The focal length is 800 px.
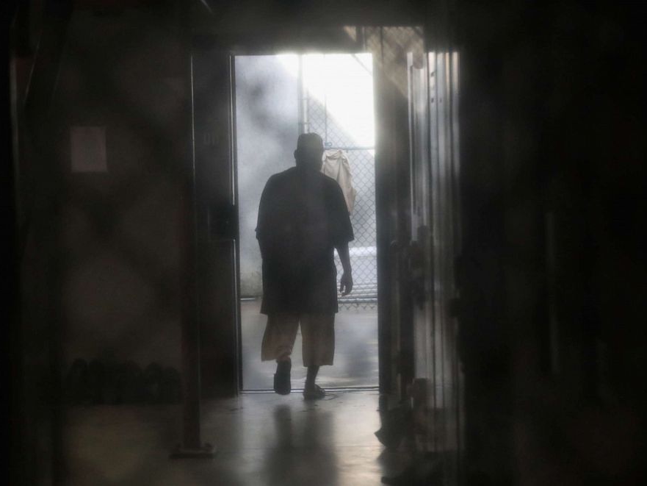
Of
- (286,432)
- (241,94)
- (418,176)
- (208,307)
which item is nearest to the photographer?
(418,176)

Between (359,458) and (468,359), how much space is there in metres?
1.22

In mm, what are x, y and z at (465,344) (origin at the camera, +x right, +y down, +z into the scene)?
(258, 185, 1467)

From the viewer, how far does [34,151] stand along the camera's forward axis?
893 millimetres

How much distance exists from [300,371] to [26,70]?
349 centimetres

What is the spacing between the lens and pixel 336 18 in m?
3.37

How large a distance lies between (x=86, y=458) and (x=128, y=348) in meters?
0.85

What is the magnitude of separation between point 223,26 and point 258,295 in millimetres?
4338

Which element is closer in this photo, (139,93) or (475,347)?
(475,347)

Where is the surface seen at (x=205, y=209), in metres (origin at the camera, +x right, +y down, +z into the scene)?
(-0.50, -0.15, 3.44)

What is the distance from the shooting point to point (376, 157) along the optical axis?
3392mm

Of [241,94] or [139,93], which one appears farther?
[241,94]

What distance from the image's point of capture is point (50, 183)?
1.11 m

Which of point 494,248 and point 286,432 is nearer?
point 494,248

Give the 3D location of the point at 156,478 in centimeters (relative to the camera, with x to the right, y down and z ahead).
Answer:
(-50, 70, 238)

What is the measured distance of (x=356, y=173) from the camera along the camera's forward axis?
658cm

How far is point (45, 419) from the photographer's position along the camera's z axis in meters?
0.95

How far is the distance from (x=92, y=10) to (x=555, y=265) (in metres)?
2.53

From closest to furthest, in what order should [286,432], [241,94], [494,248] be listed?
[494,248] → [286,432] → [241,94]

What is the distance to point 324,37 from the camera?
3.44 m

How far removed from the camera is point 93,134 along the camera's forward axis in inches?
133

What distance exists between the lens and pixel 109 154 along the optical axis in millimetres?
3386

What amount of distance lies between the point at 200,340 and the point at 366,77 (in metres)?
2.51
